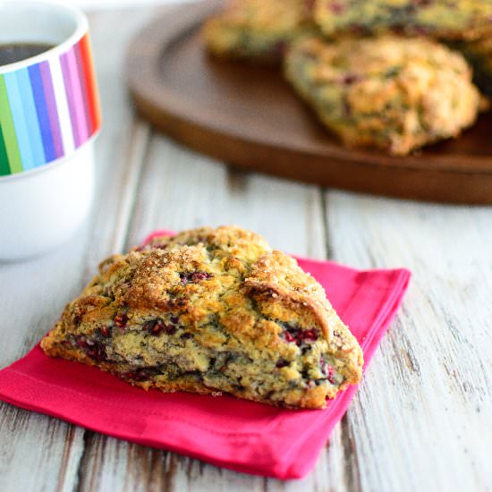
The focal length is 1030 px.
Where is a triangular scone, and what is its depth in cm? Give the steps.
Location: (210, 323)
Edge pixels: (68, 304), (358, 344)
Apparent size = √((358 − 68)² + (344 − 304)²) = 293 px
True size ≈ 10.0 cm
Depth = focal length × true size ÷ apparent size = 1030 × 10.0 ÷ 293 = 35.2 cm
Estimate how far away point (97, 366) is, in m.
0.363
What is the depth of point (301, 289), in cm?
35.8
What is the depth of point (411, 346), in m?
0.380
